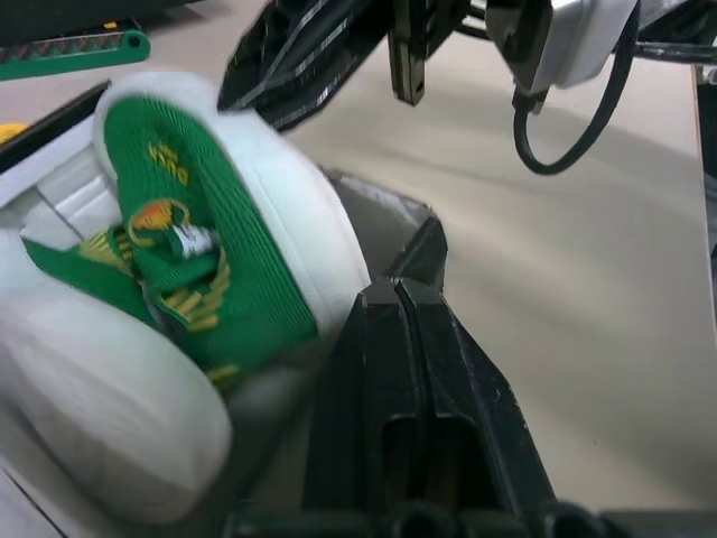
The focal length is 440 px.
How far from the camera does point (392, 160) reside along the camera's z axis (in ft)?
1.050

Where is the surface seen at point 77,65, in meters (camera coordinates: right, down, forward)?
(-0.227, -0.170, 0.354)

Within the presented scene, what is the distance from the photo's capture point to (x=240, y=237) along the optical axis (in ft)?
0.351

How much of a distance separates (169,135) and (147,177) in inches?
0.78

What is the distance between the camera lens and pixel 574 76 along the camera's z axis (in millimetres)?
141

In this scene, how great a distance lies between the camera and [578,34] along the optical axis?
0.413 ft

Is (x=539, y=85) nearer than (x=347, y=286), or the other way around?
(x=347, y=286)

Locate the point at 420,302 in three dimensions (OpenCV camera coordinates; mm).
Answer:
(11, 5, 76)

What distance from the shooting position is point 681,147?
381 millimetres

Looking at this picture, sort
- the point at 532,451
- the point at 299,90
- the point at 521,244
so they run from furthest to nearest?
the point at 521,244 → the point at 299,90 → the point at 532,451

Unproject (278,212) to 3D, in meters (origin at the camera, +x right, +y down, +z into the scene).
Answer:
(-0.018, -0.014, 0.102)

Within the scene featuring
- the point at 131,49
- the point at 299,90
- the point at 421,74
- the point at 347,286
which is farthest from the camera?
the point at 131,49

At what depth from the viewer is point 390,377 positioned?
63 millimetres

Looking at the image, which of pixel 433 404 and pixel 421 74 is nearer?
pixel 433 404

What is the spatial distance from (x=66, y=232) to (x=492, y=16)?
0.175m

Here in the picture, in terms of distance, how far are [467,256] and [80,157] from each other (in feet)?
0.665

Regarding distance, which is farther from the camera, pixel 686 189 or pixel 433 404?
pixel 686 189

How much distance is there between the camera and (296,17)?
12.4cm

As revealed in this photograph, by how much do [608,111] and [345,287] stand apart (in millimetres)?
122

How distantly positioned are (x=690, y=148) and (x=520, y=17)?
1.144 feet

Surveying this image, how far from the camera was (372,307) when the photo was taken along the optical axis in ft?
0.252

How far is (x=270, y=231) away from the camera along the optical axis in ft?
0.335

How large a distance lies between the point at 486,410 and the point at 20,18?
1.388 ft
